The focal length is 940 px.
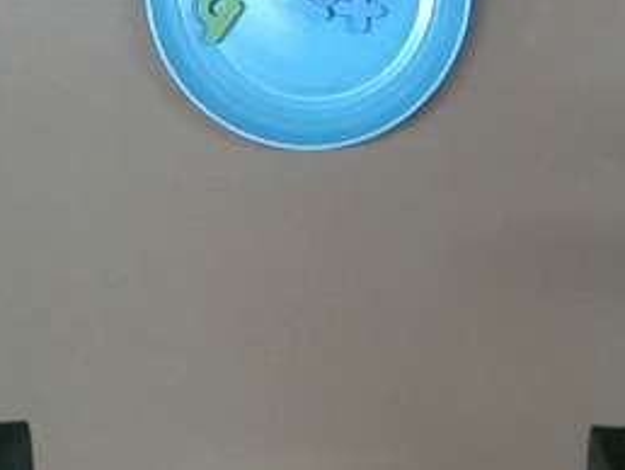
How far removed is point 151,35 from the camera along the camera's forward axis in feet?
1.954

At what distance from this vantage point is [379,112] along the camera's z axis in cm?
57.8

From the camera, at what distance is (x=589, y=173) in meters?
0.593

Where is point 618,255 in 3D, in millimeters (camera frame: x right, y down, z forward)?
(199, 13, 604)

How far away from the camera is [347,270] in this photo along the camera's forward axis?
0.619 m

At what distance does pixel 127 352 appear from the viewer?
0.643m

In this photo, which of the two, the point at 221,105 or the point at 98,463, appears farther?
the point at 98,463

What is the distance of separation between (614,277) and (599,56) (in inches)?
5.66

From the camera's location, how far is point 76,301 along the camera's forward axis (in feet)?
2.095

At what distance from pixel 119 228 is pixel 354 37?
0.649 feet

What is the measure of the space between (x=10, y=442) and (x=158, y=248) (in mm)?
480

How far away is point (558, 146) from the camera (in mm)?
591

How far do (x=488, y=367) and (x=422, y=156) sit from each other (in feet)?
0.481

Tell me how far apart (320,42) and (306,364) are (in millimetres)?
212

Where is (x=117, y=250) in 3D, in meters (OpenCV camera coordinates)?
(-0.127, 0.009, 0.629)

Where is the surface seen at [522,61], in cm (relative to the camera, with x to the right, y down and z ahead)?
(13.3, -11.0, 58.1)

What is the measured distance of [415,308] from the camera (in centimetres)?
62.2

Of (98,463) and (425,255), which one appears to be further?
(98,463)

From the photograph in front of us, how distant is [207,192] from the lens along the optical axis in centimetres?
61.6
